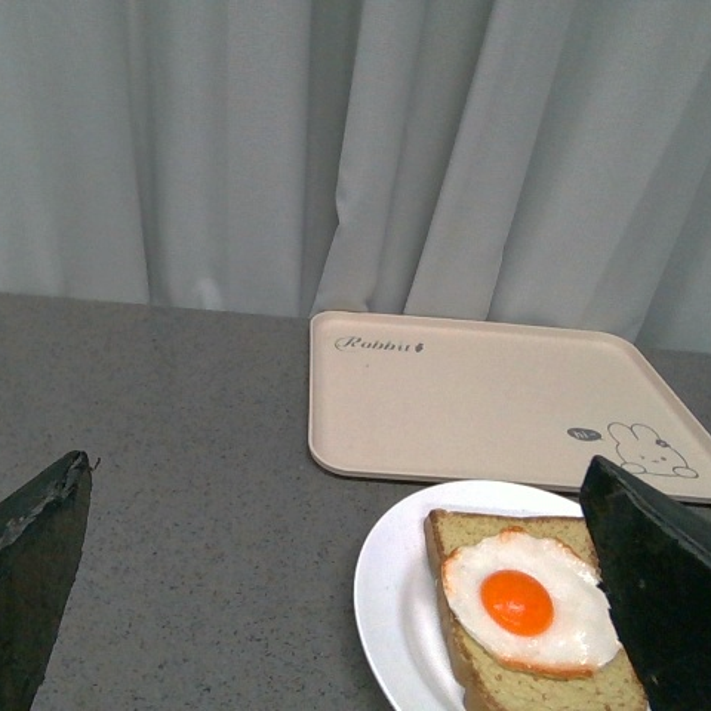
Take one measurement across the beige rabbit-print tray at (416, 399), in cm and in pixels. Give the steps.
True size ≈ 38.3 cm
Edges: (310, 391), (696, 419)
Apparent size = √((696 − 310)² + (419 − 391)²) = 387 px
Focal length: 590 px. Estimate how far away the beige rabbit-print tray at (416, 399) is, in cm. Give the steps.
Depth = focal length × true size / apparent size = 590 × 38.3 / 387 = 58.4 cm
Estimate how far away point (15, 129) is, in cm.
60.9
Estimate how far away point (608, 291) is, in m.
0.67
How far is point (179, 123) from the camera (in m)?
0.59
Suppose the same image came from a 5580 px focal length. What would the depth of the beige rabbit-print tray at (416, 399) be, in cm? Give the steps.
Depth = focal length × true size / apparent size = 5580 × 38.3 / 387 = 552.2 cm
